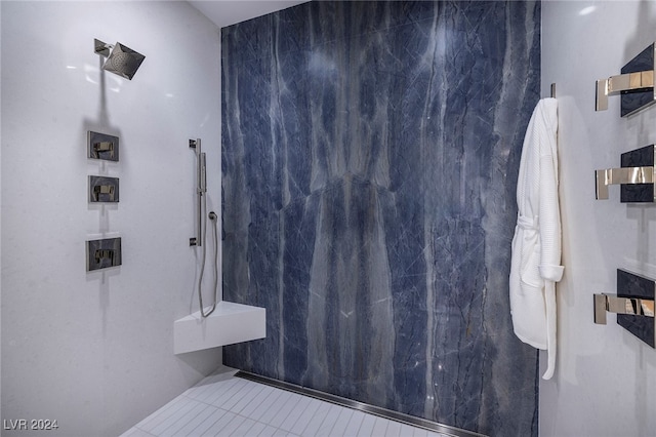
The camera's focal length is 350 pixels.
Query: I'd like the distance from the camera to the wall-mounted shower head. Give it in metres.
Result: 1.58 meters.
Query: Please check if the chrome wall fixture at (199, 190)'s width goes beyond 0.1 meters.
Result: Nope.
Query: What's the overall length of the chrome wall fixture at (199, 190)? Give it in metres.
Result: 0.66 meters.
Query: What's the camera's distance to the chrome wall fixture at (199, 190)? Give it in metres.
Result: 2.15 meters.
